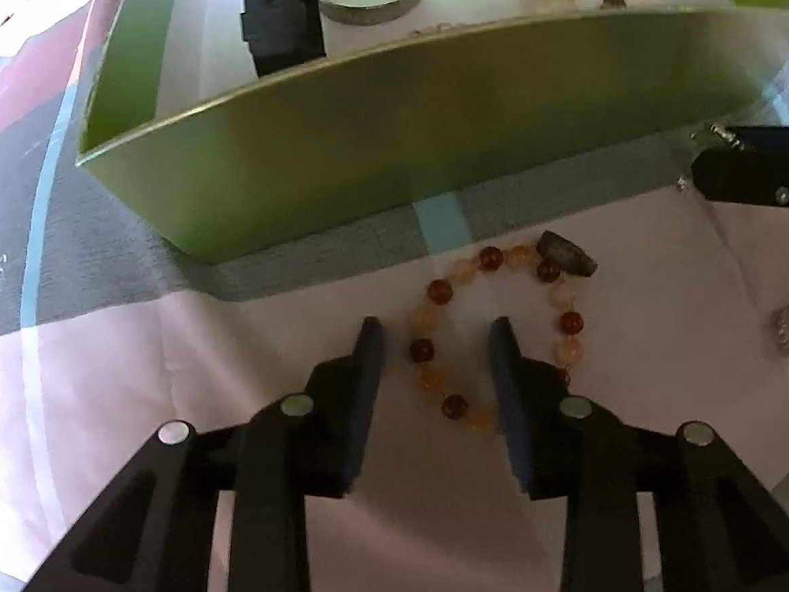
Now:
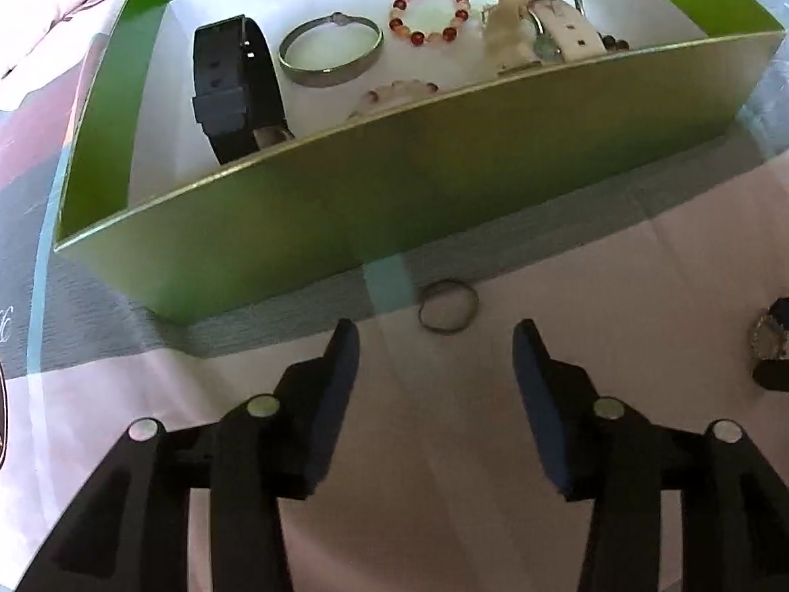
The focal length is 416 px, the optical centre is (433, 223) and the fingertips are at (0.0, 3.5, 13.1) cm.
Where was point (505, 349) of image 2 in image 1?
[558, 299]
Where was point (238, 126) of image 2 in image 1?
[289, 47]
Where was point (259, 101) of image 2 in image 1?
[311, 23]
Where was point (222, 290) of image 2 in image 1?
[256, 225]
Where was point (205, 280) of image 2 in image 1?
[236, 211]
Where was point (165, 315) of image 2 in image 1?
[190, 252]
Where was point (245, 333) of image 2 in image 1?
[281, 273]
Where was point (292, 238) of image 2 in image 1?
[335, 169]
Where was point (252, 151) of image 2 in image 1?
[302, 62]
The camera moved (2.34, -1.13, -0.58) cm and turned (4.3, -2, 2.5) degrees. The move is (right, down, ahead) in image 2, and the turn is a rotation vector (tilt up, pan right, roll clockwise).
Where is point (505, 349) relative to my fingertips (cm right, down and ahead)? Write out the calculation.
Match in image 1: (558, 299)
Lens distortion: small
Without the rotation = (558, 299) rotated by (-4.3, 2, -2.5) degrees = (580, 327)
Disparity in x = 580 - 505 = 75 px
Pixels from centre = 580 - 433 = 147 px
Depth = (focal length * move right - pixels from centre * move ahead) / disparity = (416 * 2.34 - 147 * (-0.58)) / 75 = (973.44 - (-85.26)) / 75 = 1058.7 / 75 = 14.1 cm
Right of the camera ≈ 2.5 cm
Down from the camera ≈ 4.5 cm
Offset = (right, down, depth) - fingertips = (2.5, 4.5, 14.1) - (0.0, 3.5, 13.1) = (2.5, 1.0, 1.0) cm
If I closed now, would that point be between the fingertips? maybe
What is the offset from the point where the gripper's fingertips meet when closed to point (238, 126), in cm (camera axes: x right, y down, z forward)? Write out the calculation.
Match in image 1: (289, 47)
Lens distortion: significant, but it mostly cancels in the depth
Without the rotation = (289, 47) rotated by (-4.3, 2, -2.5) degrees = (302, 90)
Disparity in x = 302 - 238 = 64 px
Pixels from centre = 302 - 433 = -131 px
Depth = (focal length * move right - pixels from centre * move ahead) / disparity = (416 * 2.34 - (-131) * (-0.58)) / 64 = (973.44 - 75.98) / 64 = 897.46 / 64 = 14.0 cm
Right of the camera ≈ -7.3 cm
Down from the camera ≈ -3.6 cm
Offset = (right, down, depth) - fingertips = (-7.3, -3.6, 14.0) - (0.0, 3.5, 13.1) = (-7.3, -7.1, 0.9) cm
If I closed now, would that point be between the fingertips? no
